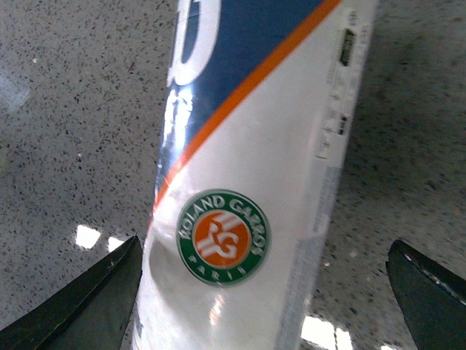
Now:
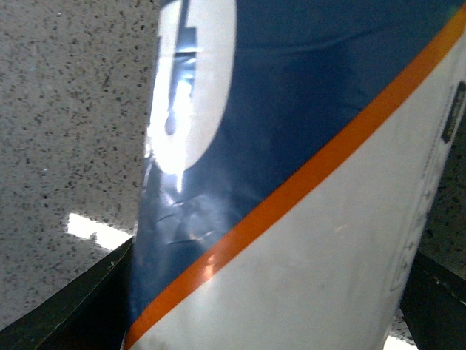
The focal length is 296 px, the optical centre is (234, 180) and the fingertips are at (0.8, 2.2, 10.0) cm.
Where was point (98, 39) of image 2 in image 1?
[127, 34]
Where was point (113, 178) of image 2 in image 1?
[135, 141]
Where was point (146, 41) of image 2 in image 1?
[163, 34]
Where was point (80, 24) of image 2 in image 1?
[113, 24]
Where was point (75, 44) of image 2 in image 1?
[108, 38]
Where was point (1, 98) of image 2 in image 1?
[48, 83]
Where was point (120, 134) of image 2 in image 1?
[141, 106]
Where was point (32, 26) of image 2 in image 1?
[76, 26]
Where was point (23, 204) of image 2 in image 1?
[60, 169]
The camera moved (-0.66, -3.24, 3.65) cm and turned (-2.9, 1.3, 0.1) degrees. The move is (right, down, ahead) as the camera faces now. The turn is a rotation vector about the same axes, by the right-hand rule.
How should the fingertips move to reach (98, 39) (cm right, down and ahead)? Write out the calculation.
Same point in image 1: (127, 34)
Lens distortion: small
With the camera's turn undone = (127, 34) rotated by (2.9, -1.3, -0.1) degrees = (116, 14)
Shift in y = 14 - 39 = -25 px
Pixels from centre = 14 - 180 = -166 px
Depth = (focal length * move down - pixels from centre * move ahead) / shift = (296 * (-3.24) - (-166) * 3.65) / (-25) = (-959.04 - (-605.9)) / (-25) = -353.14 / (-25) = 14.1 cm
Right of the camera = (x - centre x) * depth / focal length = (98 - 234) * 14.1 / 296 = -6.5 cm
Down from the camera = (y - centre y) * depth / focal length = (39 - 180) * 14.1 / 296 = -6.7 cm
From the fingertips = (right, down, depth) - fingertips = (-6.5, -6.7, 14.1) - (0.8, 2.2, 10.0) = (-7.3, -8.9, 4.1) cm
Would the fingertips close on that exact spot? no
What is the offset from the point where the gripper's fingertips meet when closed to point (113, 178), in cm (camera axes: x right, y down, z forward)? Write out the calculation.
Same point in image 1: (135, 141)
Lens distortion: small
With the camera's turn undone = (135, 141) rotated by (2.9, -1.3, -0.1) degrees = (127, 125)
Shift in y = 125 - 178 = -53 px
Pixels from centre = 125 - 180 = -55 px
Depth = (focal length * move down - pixels from centre * move ahead) / shift = (296 * (-3.24) - (-55) * 3.65) / (-53) = (-959.04 - (-200.75)) / (-53) = -758.29 / (-53) = 14.3 cm
Right of the camera = (x - centre x) * depth / focal length = (113 - 234) * 14.3 / 296 = -5.8 cm
Down from the camera = (y - centre y) * depth / focal length = (178 - 180) * 14.3 / 296 = -0.1 cm
From the fingertips = (right, down, depth) - fingertips = (-5.8, -0.1, 14.3) - (0.8, 2.2, 10.0) = (-6.6, -2.3, 4.3) cm
Would the fingertips close on that exact spot? no
